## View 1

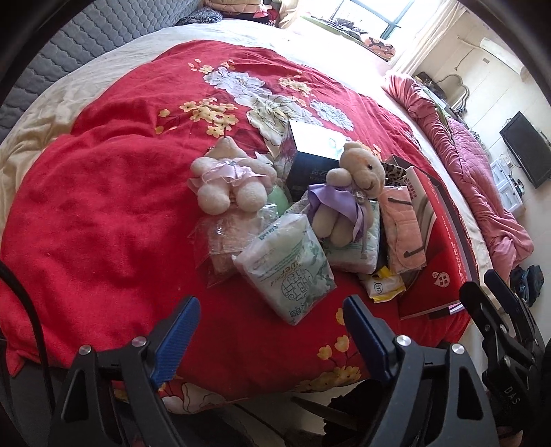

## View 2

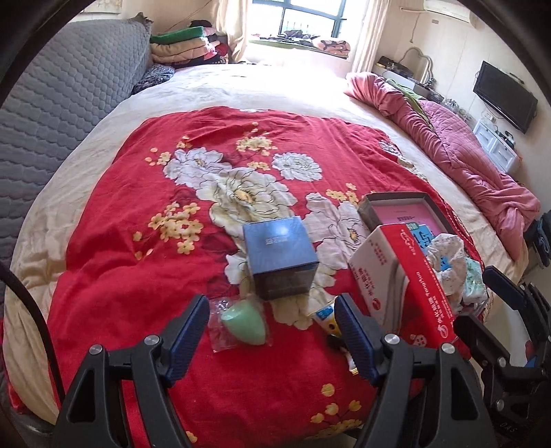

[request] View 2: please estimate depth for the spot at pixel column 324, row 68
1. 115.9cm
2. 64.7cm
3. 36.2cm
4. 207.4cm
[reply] 4
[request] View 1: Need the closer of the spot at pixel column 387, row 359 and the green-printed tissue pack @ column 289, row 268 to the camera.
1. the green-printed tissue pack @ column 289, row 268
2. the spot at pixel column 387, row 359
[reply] 2
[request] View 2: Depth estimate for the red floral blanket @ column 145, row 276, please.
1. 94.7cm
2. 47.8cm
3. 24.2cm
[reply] 3
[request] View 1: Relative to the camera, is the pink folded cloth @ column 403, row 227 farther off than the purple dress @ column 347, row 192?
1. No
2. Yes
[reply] 2
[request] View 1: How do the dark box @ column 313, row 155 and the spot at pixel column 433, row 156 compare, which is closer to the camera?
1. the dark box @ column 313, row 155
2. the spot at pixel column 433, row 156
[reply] 1
